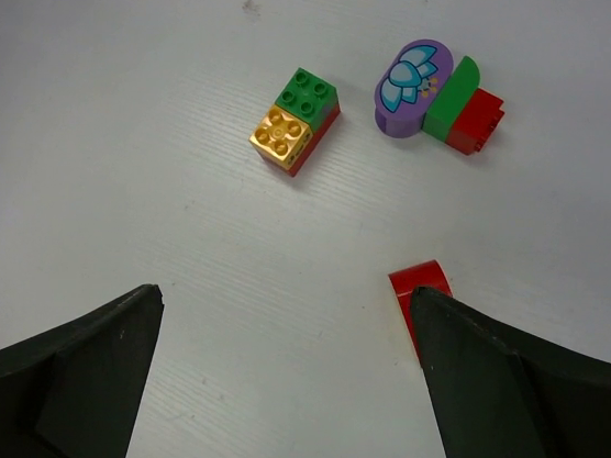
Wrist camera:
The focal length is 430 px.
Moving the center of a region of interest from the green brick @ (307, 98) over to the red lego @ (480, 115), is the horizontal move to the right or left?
right
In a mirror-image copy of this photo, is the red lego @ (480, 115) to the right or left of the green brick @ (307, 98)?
left
